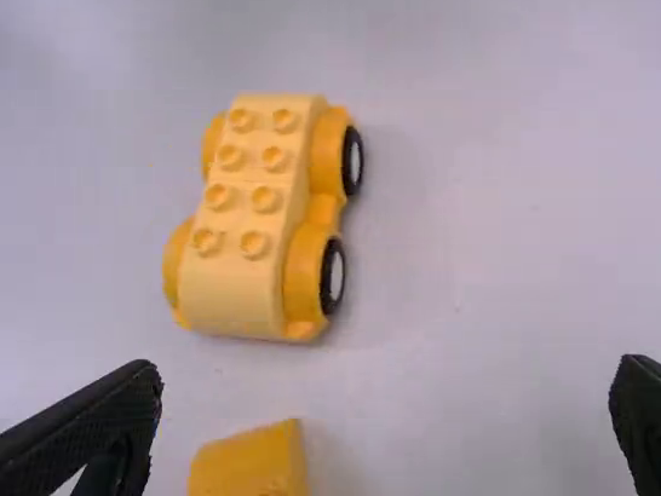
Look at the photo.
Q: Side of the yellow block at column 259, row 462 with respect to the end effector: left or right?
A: Should be left.
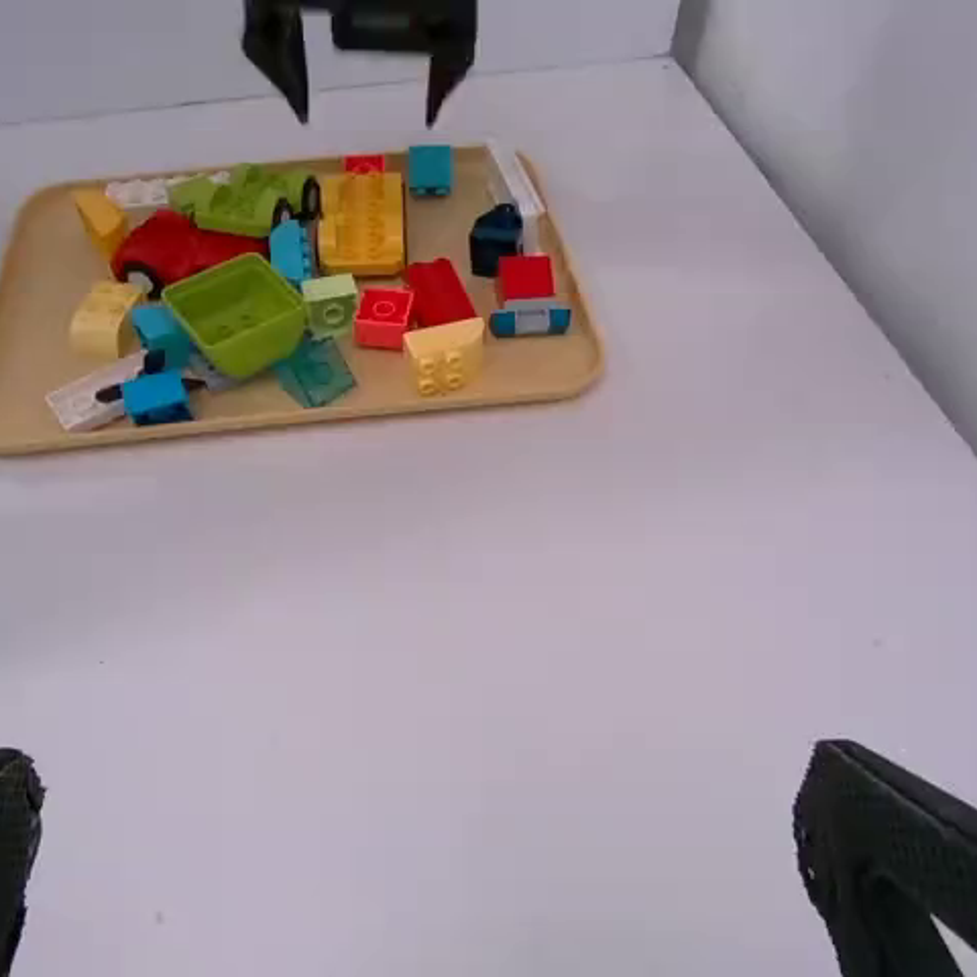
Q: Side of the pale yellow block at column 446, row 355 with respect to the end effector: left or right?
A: Should be right.
